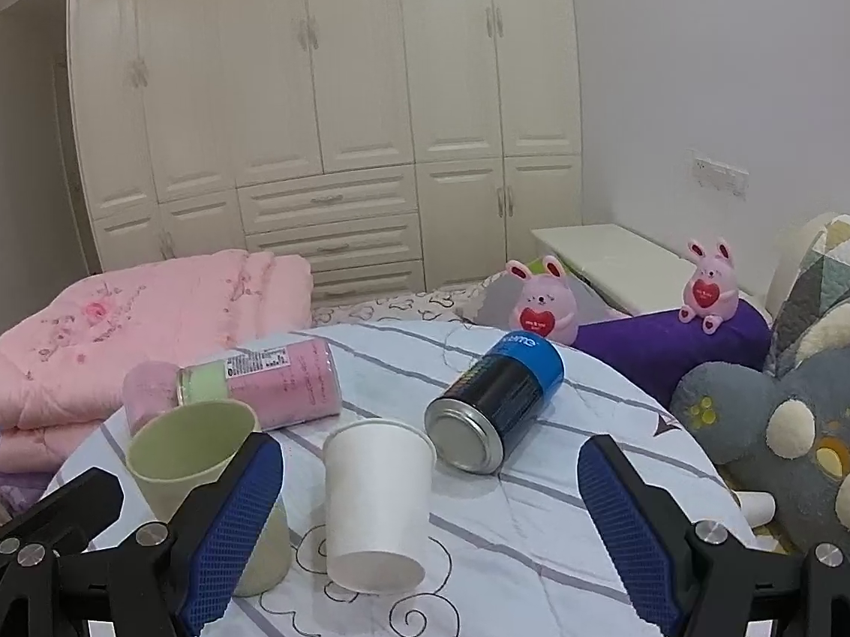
In this image, the depth of the pink blanket at x=50, y=377 is roughly 74 cm.
The range from the camera to the blue can at x=475, y=424 is 30 cm.
The width of the blue can at x=475, y=424 is 6 cm.
The real-world distance between the blue can at x=475, y=424 and the pink blanket at x=50, y=377 is approximately 95 cm.
